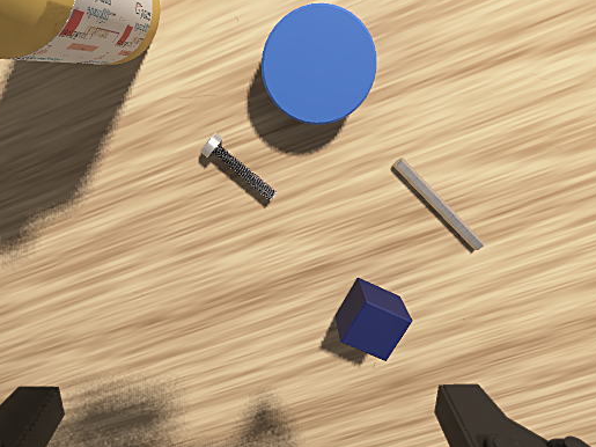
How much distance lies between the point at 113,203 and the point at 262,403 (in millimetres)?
180

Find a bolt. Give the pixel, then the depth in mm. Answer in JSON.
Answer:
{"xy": [237, 166], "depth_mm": 251}

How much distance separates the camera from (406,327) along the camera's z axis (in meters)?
0.265

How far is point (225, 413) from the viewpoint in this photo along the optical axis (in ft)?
1.062

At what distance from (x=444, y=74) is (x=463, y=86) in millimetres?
13

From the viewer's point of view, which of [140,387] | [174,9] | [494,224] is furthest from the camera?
[140,387]

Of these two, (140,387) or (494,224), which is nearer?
(494,224)

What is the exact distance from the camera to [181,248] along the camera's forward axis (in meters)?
0.278

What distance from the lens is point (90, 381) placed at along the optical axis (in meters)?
0.311

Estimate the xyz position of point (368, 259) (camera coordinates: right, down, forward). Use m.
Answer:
(0.046, 0.024, 0.285)

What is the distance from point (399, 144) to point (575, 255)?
0.140 metres

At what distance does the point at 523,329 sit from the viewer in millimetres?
305

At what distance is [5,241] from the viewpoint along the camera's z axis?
0.273 metres

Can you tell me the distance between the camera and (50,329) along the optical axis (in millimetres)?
296

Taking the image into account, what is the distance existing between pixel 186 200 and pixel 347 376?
6.70 inches

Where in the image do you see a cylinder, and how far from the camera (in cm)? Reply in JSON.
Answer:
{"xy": [318, 64], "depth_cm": 21.5}

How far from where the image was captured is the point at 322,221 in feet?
0.903

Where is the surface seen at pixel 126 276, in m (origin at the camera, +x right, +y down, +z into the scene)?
(-0.115, 0.035, 0.284)

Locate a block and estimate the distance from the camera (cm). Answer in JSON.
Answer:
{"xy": [372, 320], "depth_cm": 26.3}
